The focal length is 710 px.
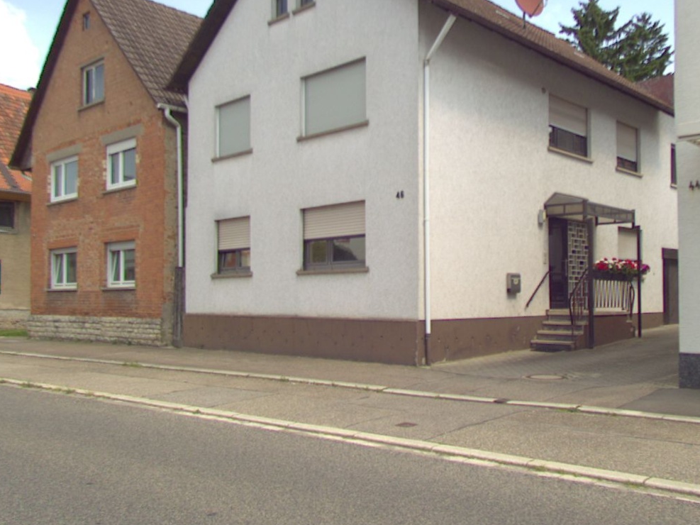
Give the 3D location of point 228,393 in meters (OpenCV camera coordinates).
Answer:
(-1.82, 1.91, 10.71)

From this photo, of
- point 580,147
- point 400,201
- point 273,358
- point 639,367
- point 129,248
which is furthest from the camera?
point 129,248

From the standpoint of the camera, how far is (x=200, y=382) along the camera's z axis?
473 inches

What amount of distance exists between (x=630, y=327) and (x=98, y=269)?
47.7 feet

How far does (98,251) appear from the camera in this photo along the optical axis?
20817 mm

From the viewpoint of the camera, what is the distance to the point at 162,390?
1119 cm

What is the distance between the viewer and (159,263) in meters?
18.5

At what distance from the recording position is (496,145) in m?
14.3

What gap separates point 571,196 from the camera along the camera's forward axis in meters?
16.3

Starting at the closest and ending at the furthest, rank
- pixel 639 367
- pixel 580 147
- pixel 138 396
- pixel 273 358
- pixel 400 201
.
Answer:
pixel 138 396 < pixel 639 367 < pixel 400 201 < pixel 273 358 < pixel 580 147

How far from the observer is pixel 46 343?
23.0 m

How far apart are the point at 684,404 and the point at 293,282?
8711mm

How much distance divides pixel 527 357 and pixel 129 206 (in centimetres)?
1162

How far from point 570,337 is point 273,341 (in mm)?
6297

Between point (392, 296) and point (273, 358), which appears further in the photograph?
point (273, 358)

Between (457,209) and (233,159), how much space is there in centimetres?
600

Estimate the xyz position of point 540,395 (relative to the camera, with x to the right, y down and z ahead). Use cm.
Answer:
(251, 170, 917)

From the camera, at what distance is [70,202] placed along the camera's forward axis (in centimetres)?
2207

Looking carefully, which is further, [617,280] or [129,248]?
[129,248]

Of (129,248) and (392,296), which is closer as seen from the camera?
(392,296)

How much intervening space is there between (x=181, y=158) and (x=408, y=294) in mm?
8843

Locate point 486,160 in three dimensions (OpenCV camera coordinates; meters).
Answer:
(2.75, -1.98, 14.02)

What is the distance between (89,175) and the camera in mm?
21384
